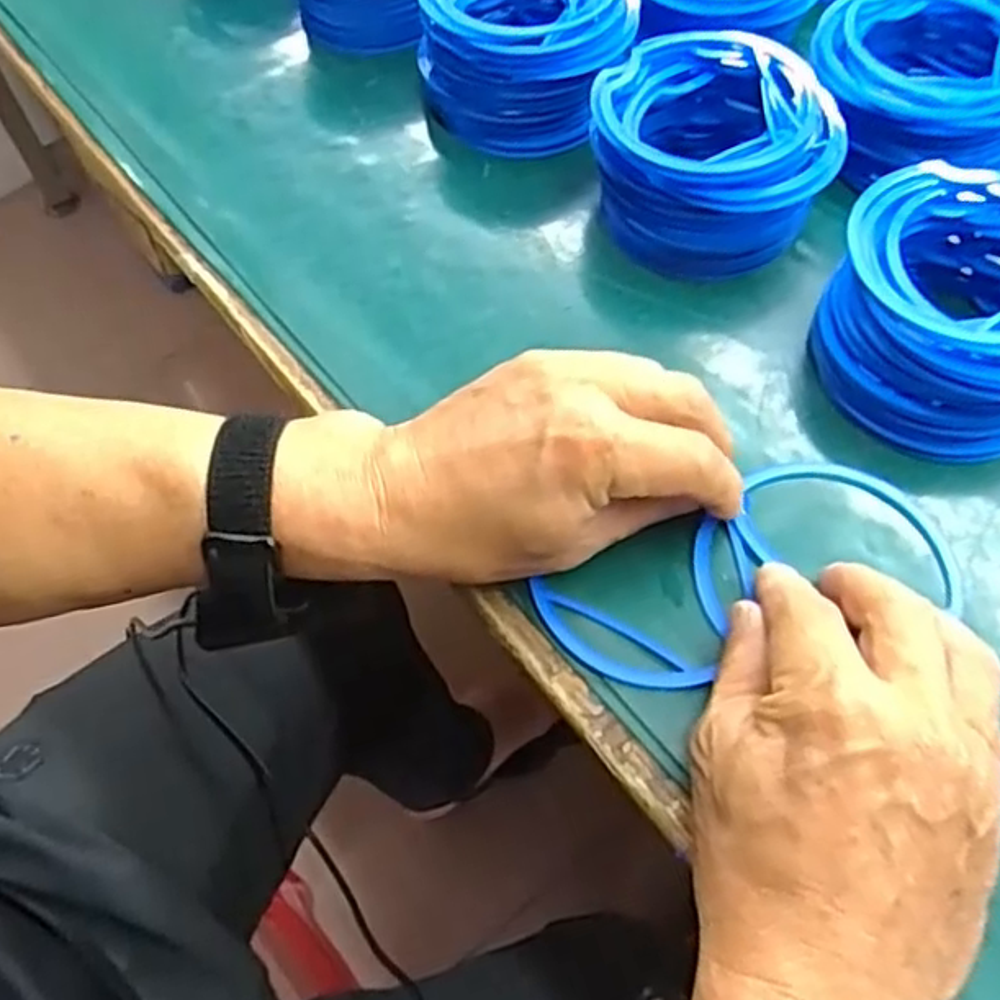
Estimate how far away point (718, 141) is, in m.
0.404
